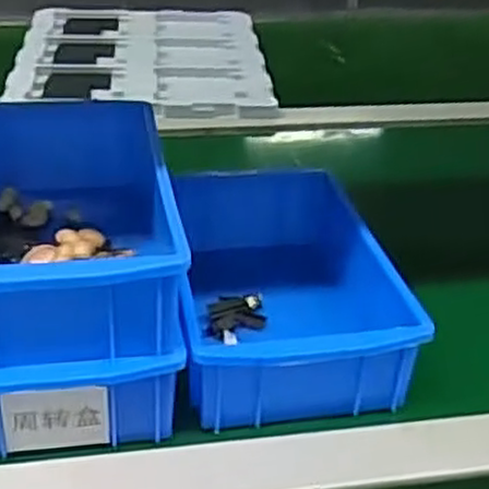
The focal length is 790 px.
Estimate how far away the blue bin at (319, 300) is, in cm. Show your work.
Endpoints: (183, 323), (434, 325)
Actual size: about 16.2 cm
Size in the image = sqrt((434 - 183)^2 + (325 - 323)^2) = 251 px
Depth = focal length * actual size / size in the image = 790 * 16.2 / 251 = 51.0 cm
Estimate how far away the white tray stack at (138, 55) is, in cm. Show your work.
Endpoints: (6, 77), (273, 83)
Actual size: about 31.2 cm
Size in the image = sqrt((273 - 6)^2 + (83 - 77)^2) = 267 px
Depth = focal length * actual size / size in the image = 790 * 31.2 / 267 = 92.3 cm
